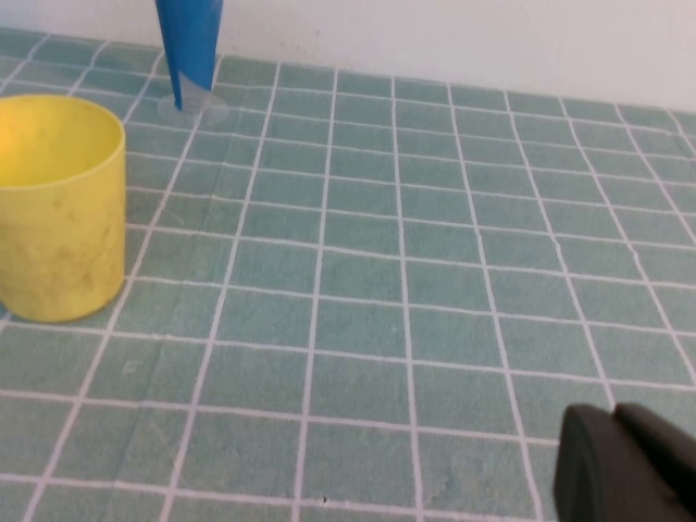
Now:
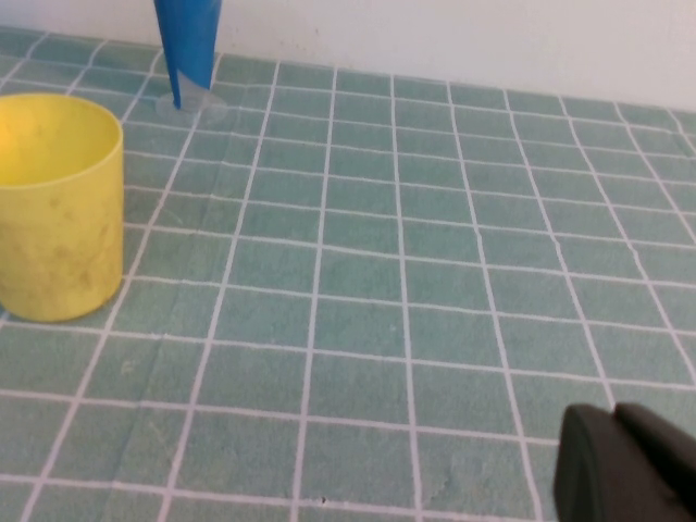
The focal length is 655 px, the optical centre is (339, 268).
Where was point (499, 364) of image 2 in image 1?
[500, 365]
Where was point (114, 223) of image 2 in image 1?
[116, 224]
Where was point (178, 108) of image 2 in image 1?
[180, 109]
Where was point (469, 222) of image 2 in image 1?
[469, 223]
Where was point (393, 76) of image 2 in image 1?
[393, 77]
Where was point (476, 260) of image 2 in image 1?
[477, 261]
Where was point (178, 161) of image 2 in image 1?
[180, 162]
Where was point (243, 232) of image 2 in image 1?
[244, 233]
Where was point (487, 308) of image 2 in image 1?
[488, 309]
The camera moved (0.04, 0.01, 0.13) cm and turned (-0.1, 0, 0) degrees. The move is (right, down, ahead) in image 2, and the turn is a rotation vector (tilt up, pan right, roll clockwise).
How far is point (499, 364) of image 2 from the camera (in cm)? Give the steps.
Same point in image 1: (500, 365)
Lens distortion: small
With the camera's turn undone = (500, 365) rotated by (0.1, 0, 0) degrees = (500, 364)
Shift in x = 500 - 499 = 1 px, too small to triangulate
Depth by eye ≈ 34.4 cm
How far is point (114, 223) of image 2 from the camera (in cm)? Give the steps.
Same point in image 1: (116, 224)
Lens distortion: small
With the camera's turn undone = (116, 224) rotated by (0.1, 0, 0) degrees = (116, 223)
Shift in x = 116 - 114 = 2 px, too small to triangulate
Depth by eye ≈ 31.0 cm
